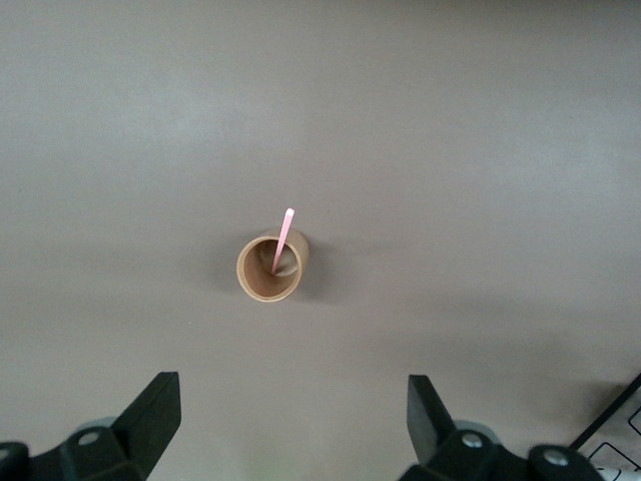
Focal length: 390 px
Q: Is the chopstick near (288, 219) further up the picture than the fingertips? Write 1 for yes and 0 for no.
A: 1.
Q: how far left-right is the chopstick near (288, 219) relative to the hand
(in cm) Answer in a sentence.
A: The lateral shift required before the jaws line up with the chopstick near (288, 219) is 2.1 cm left.
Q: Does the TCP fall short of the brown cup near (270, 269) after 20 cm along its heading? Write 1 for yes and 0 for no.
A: 1
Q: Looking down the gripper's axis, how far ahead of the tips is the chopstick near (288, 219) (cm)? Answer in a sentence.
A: To be level with the chopstick near (288, 219), the gripper must still advance 23.8 cm.
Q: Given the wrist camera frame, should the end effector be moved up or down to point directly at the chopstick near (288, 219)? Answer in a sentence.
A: Per the wrist feed, pointing the jaws at the chopstick near (288, 219) needs a move up.
